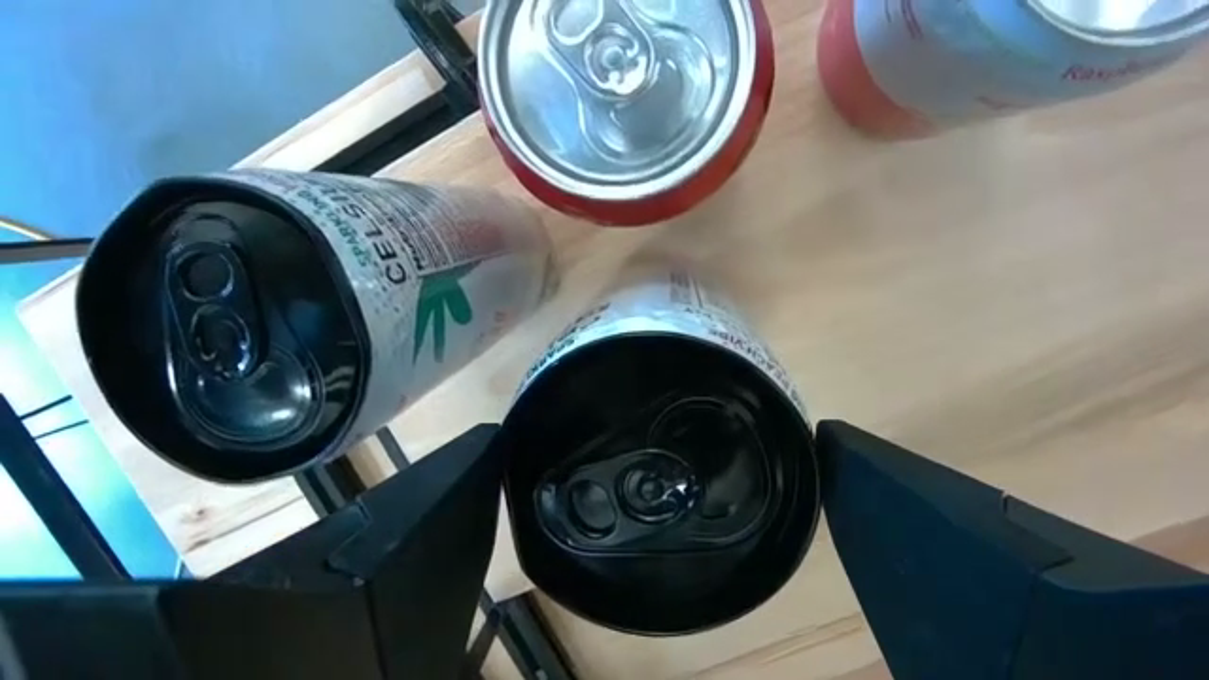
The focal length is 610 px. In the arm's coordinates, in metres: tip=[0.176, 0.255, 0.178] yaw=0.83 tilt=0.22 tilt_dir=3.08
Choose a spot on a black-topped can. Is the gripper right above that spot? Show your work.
Black-topped can: at (662, 480)
Spot straight below the gripper: (665, 452)
Offset right in the picture ≈ 0.000 m
Offset up in the picture ≈ -0.003 m
Picture right, in the arm's axes = (cos(yaw), sin(yaw)) = (cos(0.83), sin(0.83)) = (0.675, 0.738)
Picture up, in the arm's axes = (-sin(yaw), cos(yaw)) = (-0.738, 0.675)
Move = offset right · picture right + offset up · picture up = 0.000 · (0.675, 0.738) + (-0.003) · (-0.738, 0.675) = (0.002, -0.002) m
Target = tip + move = (0.176, 0.255) + (0.002, -0.002) = (0.178, 0.253) m
Distance to move = √(0.002² + (-0.002)²) = 0.003 m
Lined up (within 0.02 m)? 0.003 < 0.02, so yes
